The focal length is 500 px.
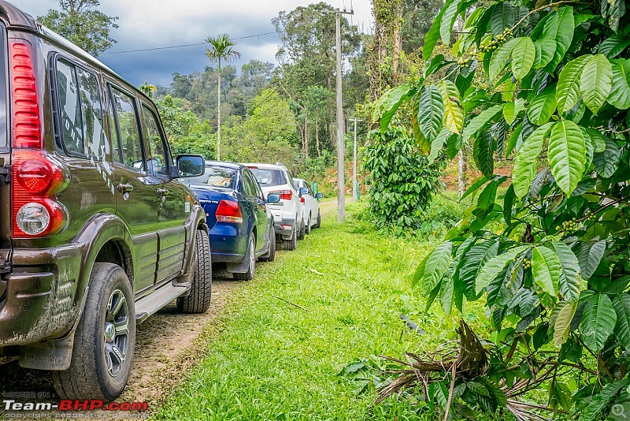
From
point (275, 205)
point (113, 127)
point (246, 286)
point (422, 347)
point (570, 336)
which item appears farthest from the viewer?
point (275, 205)

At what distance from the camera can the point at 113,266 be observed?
10.1 feet

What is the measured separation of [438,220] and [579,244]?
1262 centimetres

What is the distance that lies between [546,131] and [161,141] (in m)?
4.24

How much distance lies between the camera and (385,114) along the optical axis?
1.63 metres

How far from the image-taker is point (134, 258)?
350cm

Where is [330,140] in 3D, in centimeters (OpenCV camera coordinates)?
(175, -795, 5741)

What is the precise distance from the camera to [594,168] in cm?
161

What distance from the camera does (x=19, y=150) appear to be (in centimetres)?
244

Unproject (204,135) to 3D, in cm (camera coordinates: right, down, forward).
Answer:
(-950, -639, 4322)

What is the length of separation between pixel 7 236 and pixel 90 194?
55 cm

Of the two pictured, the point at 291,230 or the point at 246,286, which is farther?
the point at 291,230

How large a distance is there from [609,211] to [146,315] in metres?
2.96

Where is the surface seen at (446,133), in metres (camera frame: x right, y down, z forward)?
(0.41, -0.24, 1.58)

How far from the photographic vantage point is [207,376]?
3.68 meters

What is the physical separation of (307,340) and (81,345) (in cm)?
235

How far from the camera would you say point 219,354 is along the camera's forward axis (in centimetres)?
426

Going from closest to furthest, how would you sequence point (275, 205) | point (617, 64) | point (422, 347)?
point (617, 64) < point (422, 347) < point (275, 205)

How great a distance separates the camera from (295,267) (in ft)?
28.5

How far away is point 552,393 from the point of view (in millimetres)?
2443

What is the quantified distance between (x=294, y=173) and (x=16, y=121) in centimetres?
5027

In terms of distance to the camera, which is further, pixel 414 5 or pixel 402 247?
pixel 414 5

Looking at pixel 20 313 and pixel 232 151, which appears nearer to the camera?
pixel 20 313
